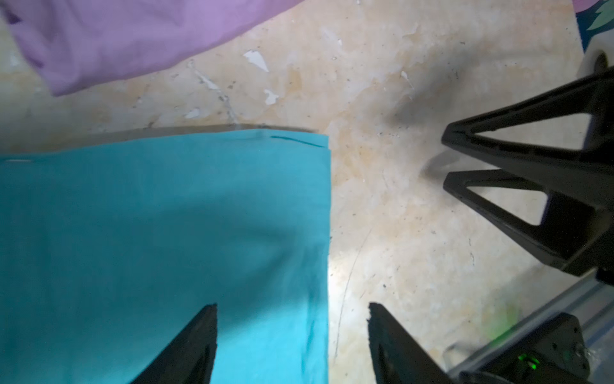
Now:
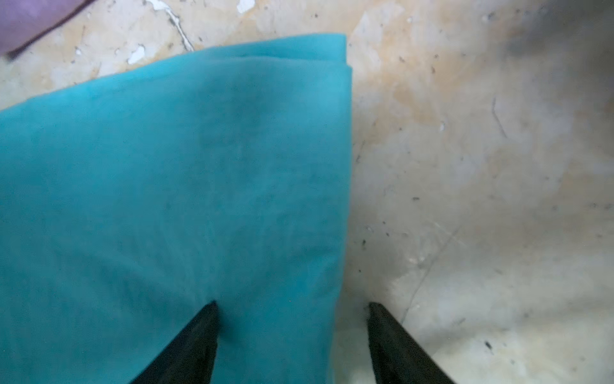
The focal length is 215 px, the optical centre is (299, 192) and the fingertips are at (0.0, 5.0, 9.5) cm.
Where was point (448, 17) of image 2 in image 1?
[365, 130]
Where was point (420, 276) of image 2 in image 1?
[356, 254]
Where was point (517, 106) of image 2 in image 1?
[391, 173]
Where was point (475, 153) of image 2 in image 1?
[377, 193]
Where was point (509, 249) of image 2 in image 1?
[390, 238]
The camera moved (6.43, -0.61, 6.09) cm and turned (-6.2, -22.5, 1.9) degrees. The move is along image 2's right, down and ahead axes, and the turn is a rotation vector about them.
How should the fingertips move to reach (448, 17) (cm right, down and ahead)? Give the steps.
Same point in image 1: (365, 130)
Lens distortion: small
Without the rotation = (365, 130) rotated by (6.2, 22.5, -1.9) degrees = (480, 80)
Parallax in y = 80 - 17 = 63 px
Pixels from centre = 80 - 192 = -112 px
Depth = (focal length * move down - pixels from centre * move ahead) / parallax = (215 * (-0.61) - (-112) * 6.09) / 63 = (-131.15 - (-682.08)) / 63 = 550.93 / 63 = 8.7 cm
Right of the camera ~ 6.1 cm
Down from the camera ~ -6.7 cm
From the fingertips = (right, down, depth) - fingertips = (6.1, -6.7, 8.7) - (0.0, 5.0, 9.5) = (6.1, -11.7, -0.8) cm
Between the fingers? no
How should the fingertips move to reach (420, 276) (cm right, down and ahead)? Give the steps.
Same point in image 1: (356, 254)
Lens distortion: small
Without the rotation = (356, 254) rotated by (6.2, 22.5, -1.9) degrees = (462, 236)
Parallax in x = 462 - 420 = 42 px
Pixels from centre = 462 - 299 = 163 px
Depth = (focal length * move right - pixels from centre * move ahead) / parallax = (215 * 6.43 - 163 * 6.09) / 42 = (1382.45 - 992.67) / 42 = 389.78 / 42 = 9.3 cm
Right of the camera ~ 5.3 cm
Down from the camera ~ 3.4 cm
From the fingertips = (right, down, depth) - fingertips = (5.3, 3.4, 9.3) - (0.0, 5.0, 9.5) = (5.3, -1.6, -0.2) cm
Between the fingers? no
